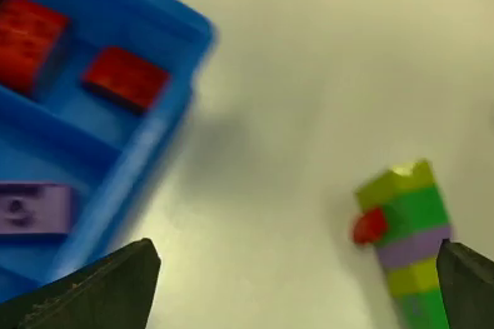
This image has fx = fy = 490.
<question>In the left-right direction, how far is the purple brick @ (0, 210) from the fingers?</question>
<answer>Left by 17.7 centimeters.</answer>
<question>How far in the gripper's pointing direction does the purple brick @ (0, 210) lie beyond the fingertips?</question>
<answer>About 9.4 centimeters.</answer>
